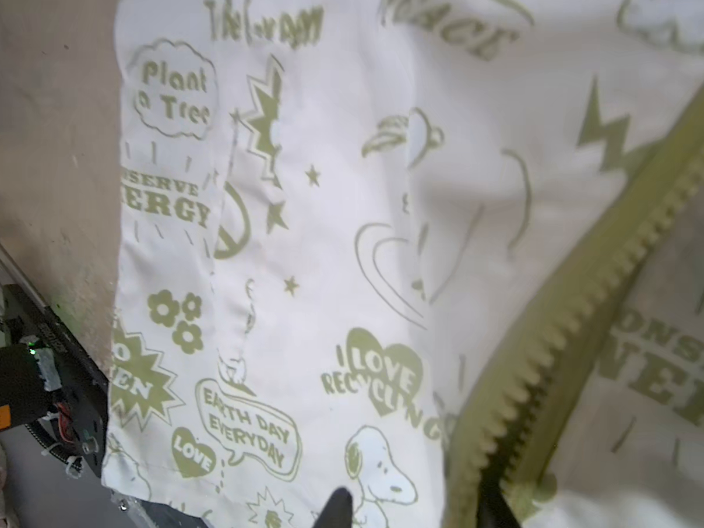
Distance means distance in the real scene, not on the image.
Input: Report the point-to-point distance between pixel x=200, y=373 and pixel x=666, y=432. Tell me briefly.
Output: Looks like 20.1 centimeters.
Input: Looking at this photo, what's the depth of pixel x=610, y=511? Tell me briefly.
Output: That's 9.4 centimeters.
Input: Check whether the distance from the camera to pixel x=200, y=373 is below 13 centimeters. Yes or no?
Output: No
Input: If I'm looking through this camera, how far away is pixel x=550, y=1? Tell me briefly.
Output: Approximately 8.7 centimeters.
